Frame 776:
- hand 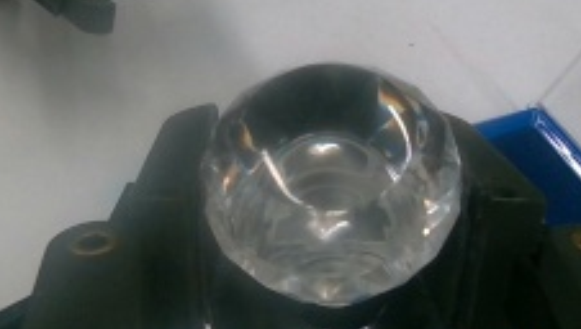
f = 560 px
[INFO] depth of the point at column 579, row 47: 315 mm
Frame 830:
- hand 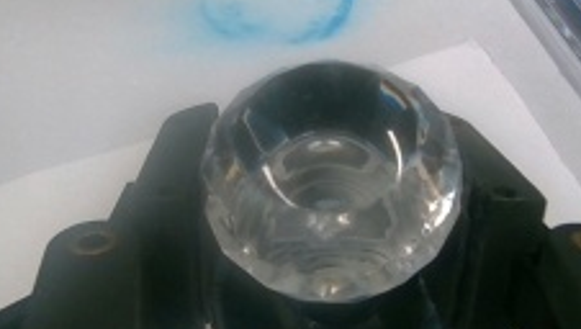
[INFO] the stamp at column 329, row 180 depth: 74 mm
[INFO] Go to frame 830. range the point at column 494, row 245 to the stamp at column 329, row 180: 23 mm
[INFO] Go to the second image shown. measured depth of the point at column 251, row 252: 71 mm
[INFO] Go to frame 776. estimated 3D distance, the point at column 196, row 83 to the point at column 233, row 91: 19 mm
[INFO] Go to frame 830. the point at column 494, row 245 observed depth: 75 mm
